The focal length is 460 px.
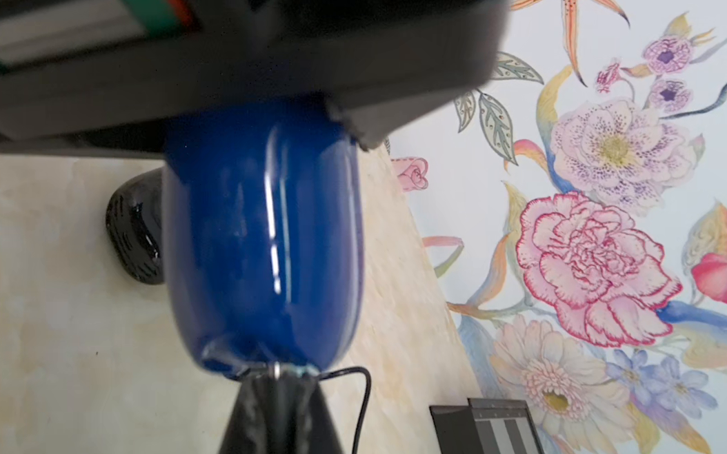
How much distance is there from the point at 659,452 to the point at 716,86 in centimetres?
34.1

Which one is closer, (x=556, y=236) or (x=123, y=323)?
(x=123, y=323)

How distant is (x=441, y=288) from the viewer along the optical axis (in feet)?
2.109

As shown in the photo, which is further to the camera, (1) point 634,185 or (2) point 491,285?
(2) point 491,285

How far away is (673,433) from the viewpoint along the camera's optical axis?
1.819 feet

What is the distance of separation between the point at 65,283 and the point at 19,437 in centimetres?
5.8

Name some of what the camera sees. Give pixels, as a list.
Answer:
- blue shaver [264,244]

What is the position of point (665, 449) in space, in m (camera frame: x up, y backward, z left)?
(-0.193, -0.558, -0.282)

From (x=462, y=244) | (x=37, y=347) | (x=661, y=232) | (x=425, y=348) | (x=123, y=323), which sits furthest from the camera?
(x=462, y=244)

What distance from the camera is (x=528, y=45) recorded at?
584 mm

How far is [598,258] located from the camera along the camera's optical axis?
0.569 metres

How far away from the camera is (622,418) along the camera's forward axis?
571 mm

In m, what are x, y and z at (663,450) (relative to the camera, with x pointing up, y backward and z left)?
(-0.194, -0.558, -0.280)

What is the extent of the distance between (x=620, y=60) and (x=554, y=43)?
0.067 m

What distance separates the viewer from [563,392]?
1.942 ft

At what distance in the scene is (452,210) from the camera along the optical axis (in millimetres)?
631

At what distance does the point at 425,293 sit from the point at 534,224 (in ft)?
0.493

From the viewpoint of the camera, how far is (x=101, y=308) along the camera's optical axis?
208mm
